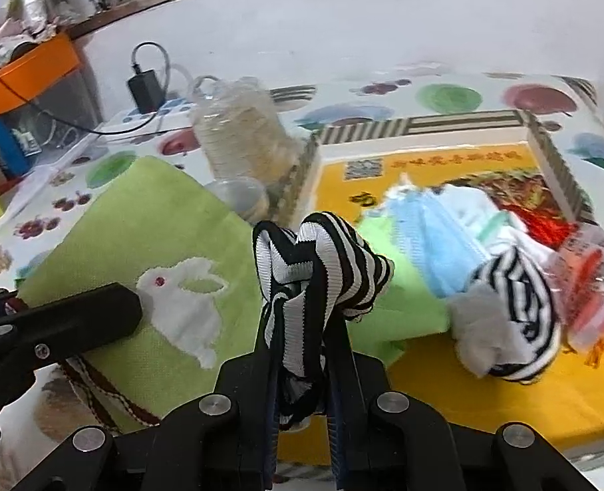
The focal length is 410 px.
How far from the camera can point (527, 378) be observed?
0.185 meters

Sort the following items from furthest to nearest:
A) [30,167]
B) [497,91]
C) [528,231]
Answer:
[30,167]
[497,91]
[528,231]

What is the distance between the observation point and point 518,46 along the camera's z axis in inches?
19.82

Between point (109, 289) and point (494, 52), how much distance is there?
2.026 ft

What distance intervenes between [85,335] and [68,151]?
2.399ft

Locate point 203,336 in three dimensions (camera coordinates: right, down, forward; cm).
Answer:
(-3.4, 3.2, 13.7)

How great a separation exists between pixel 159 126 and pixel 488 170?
50.2 cm

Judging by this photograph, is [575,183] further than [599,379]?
Yes

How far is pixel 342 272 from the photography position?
10.3 cm

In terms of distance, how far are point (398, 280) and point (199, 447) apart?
15.8 cm

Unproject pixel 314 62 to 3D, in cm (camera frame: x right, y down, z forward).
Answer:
(2.2, -29.4, 61.2)

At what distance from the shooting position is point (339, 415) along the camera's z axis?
0.261ft

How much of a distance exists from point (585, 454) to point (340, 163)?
1.118 ft

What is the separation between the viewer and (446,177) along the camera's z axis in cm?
34.5

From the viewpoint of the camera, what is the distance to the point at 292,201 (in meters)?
0.341

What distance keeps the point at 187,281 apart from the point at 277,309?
0.056m

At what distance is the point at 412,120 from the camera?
1.249ft

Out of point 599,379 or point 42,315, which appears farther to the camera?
point 599,379

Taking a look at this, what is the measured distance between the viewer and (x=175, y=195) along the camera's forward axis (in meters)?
0.159

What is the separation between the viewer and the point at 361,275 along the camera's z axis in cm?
11.5

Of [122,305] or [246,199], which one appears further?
[246,199]

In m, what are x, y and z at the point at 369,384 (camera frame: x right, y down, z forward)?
(0.015, 0.032, 0.088)

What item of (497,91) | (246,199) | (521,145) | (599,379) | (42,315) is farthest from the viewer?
(497,91)
